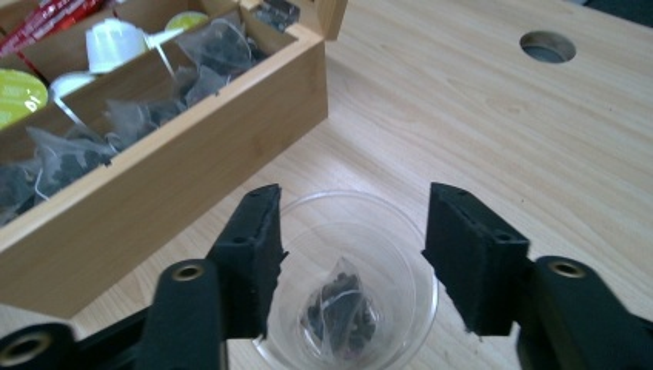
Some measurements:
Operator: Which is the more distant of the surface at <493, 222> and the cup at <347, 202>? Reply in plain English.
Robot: Of the surface at <493, 222> and the cup at <347, 202>, the camera is farther from the cup at <347, 202>.
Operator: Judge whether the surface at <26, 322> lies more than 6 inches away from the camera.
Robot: Yes
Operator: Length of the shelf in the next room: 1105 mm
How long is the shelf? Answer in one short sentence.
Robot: The shelf is 1105 mm long.
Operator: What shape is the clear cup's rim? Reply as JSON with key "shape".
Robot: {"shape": "round"}
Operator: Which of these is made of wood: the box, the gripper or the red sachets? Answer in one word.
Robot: Box
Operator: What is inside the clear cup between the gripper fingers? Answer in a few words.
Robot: A tea bag
